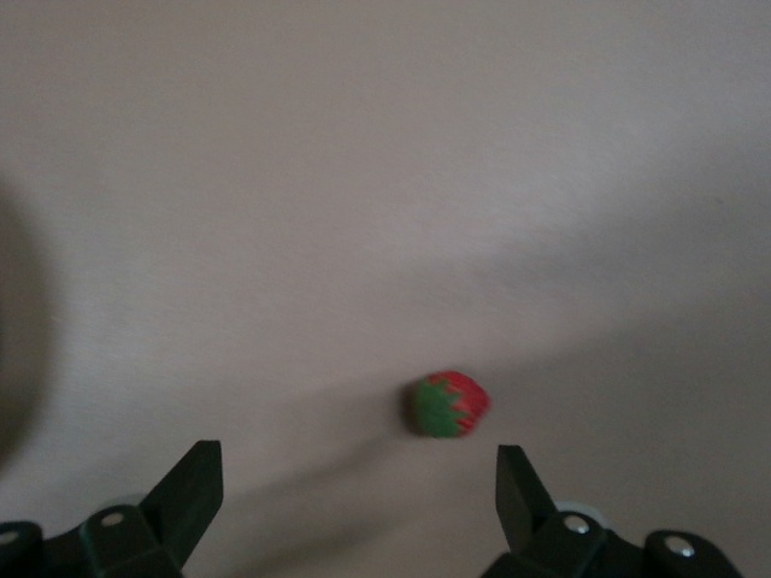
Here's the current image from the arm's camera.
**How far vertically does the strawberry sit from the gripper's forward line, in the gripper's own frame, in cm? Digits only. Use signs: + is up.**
0.9

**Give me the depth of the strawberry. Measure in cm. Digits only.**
21.5

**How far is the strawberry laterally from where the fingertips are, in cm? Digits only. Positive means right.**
3.8

